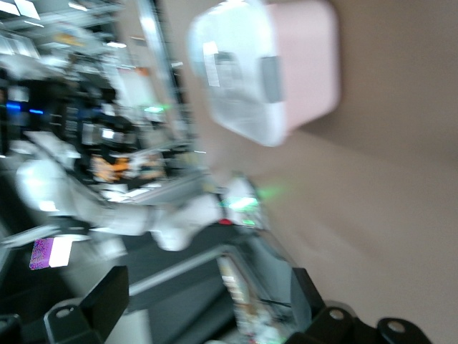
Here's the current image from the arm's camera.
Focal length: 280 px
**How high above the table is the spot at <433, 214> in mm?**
0

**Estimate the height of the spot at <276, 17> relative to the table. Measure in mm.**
115

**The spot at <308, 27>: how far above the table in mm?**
59

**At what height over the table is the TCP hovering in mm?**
344

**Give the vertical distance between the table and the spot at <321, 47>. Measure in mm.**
36

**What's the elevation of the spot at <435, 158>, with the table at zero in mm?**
0

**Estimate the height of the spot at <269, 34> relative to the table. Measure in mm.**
133

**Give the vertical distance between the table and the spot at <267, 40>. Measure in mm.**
135

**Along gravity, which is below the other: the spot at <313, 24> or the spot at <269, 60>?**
spot at <313, 24>

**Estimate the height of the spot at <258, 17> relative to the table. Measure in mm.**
136

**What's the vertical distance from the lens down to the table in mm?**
360

